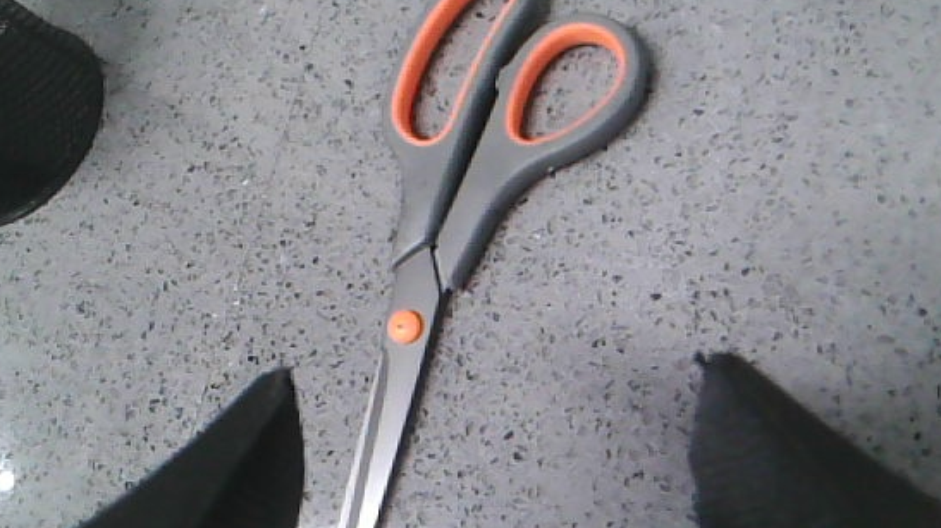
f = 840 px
What's the approach distance from the fingertips to the scissors at pixel x=467, y=171?
A) 14.2 centimeters
B) 30.0 centimeters
C) 63.3 centimeters
D) 133.4 centimeters
Answer:
A)
Give the lateral move that would center the gripper on the scissors at pixel x=467, y=171. Answer in centimeters.
Answer:
0.9 centimeters to the left.
